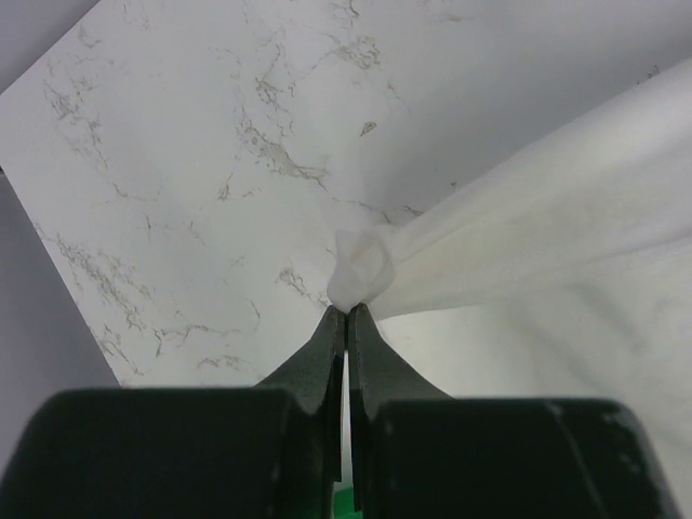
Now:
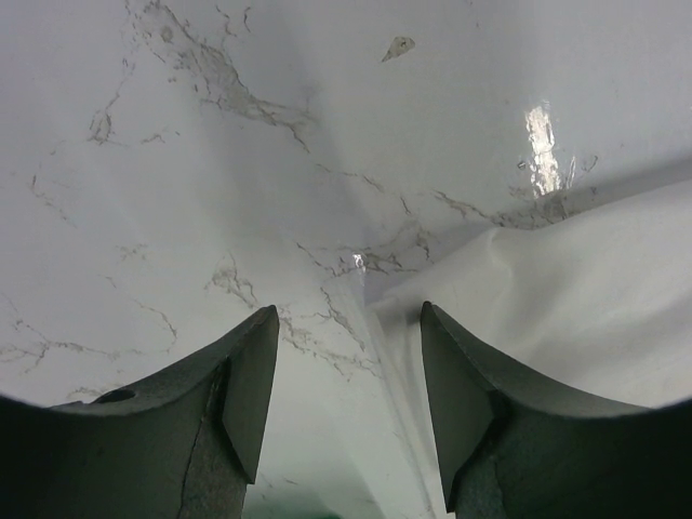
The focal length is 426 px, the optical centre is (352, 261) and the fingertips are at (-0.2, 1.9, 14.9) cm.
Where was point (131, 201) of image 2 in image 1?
[237, 231]
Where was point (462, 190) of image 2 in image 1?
[419, 203]
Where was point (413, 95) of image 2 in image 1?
[379, 152]
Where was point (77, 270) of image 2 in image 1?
[208, 276]
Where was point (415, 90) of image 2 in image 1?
[380, 149]
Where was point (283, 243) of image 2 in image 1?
[317, 248]
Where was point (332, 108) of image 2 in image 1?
[337, 165]
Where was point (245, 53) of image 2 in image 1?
[291, 143]
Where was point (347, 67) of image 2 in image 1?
[342, 142]
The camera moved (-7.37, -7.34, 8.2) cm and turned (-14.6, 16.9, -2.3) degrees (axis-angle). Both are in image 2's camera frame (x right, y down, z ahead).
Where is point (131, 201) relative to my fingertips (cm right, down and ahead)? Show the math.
Same point in image 1: (237, 231)
Lens distortion: small
Corrected for the turn = (237, 231) rotated by (14.6, -16.9, 2.3) degrees = (77, 95)
Shift in y = 95 - 201 = -106 px
Pixels from centre = 95 - 261 = -166 px
Depth = (focal length · move down - pixels from centre · move ahead) / shift = (426 · (-7.34) - (-166) · 8.2) / (-106) = (-3126.84 - (-1361.2)) / (-106) = -1765.64 / (-106) = 16.7 cm
Right of the camera = (x - centre x) · depth / focal length = (131 - 352) · 16.7 / 426 = -8.7 cm
Down from the camera = (y - centre y) · depth / focal length = (201 - 261) · 16.7 / 426 = -2.4 cm
From the fingertips = (right, down, depth) - fingertips = (-8.7, -2.4, 16.7) - (-0.2, 1.9, 14.9) = (-8.5, -4.3, 1.8) cm
Between the fingers? no
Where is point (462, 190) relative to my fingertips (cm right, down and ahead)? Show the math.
Same point in image 1: (419, 203)
Lens distortion: small
Corrected for the turn = (419, 203) rotated by (14.6, -16.9, 2.3) degrees = (297, 86)
Shift in x = 297 - 462 = -165 px
Pixels from centre = 297 - 352 = -55 px
Depth = (focal length · move right - pixels from centre · move ahead) / shift = (426 · (-7.37) - (-55) · 8.2) / (-165) = (-3139.62 - (-451)) / (-165) = -2688.62 / (-165) = 16.3 cm
Right of the camera = (x - centre x) · depth / focal length = (462 - 352) · 16.3 / 426 = 4.2 cm
Down from the camera = (y - centre y) · depth / focal length = (190 - 261) · 16.3 / 426 = -2.7 cm
From the fingertips = (right, down, depth) - fingertips = (4.2, -2.7, 16.3) - (-0.2, 1.9, 14.9) = (4.4, -4.6, 1.4) cm
Between the fingers? no
